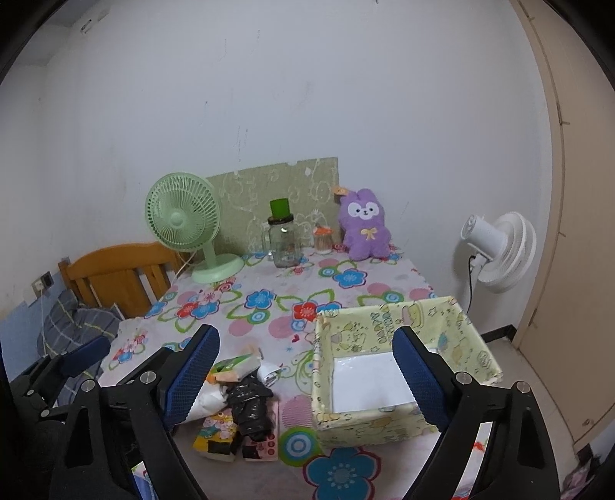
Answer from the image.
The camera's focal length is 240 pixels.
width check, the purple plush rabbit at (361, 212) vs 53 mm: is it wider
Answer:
Yes
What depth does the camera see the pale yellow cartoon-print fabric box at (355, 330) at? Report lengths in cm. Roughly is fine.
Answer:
About 31 cm
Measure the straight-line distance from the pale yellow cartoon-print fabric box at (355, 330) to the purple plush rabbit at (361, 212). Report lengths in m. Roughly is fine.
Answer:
About 0.42 m
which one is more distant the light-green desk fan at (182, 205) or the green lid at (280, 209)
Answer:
The green lid
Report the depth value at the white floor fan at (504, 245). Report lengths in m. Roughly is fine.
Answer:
About 0.56 m
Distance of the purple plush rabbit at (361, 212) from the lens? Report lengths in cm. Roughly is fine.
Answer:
About 65 cm
